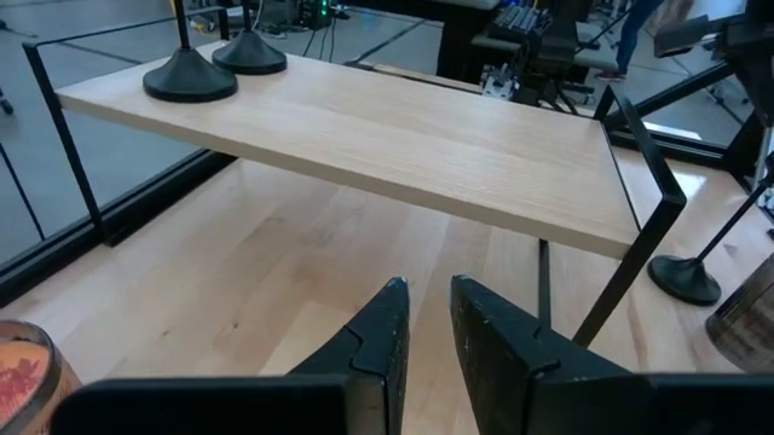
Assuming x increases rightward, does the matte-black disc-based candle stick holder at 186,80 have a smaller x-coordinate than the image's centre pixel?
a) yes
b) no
a) yes
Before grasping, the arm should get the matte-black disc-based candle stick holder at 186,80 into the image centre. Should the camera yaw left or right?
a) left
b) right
a) left
